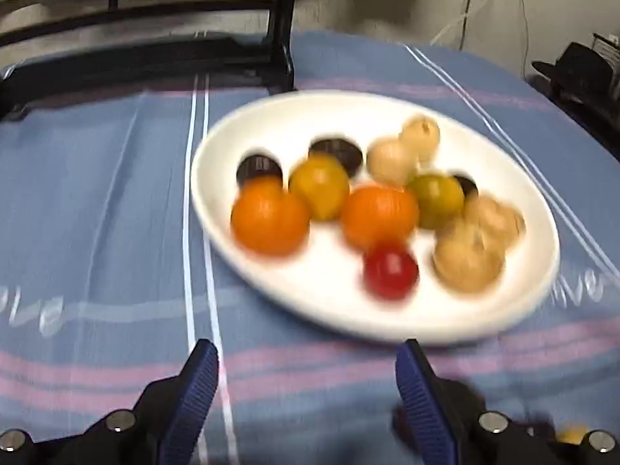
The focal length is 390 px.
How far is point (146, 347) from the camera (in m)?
0.179
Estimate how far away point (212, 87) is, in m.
0.403
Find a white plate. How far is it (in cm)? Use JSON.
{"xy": [317, 282], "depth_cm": 21.4}
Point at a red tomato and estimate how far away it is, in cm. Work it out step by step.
Location: (391, 268)
Edge pixels: (390, 243), (390, 299)
Apparent size = 299 - 243 = 56 px
Physical size ≈ 2.9 cm
Distance from the camera = focal length × physical size / apparent size = 390 × 2.9 / 56 = 20.2 cm
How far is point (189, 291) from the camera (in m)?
0.206
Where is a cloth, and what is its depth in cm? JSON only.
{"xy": [28, 288], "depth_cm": 18.8}
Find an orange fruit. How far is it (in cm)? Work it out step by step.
Location: (377, 214)
Edge pixels: (341, 224), (417, 205)
Apparent size = √((417 - 341)² + (224 - 205)²) = 78 px
Physical size ≈ 4.5 cm
Distance from the camera = focal length × physical size / apparent size = 390 × 4.5 / 78 = 22.5 cm
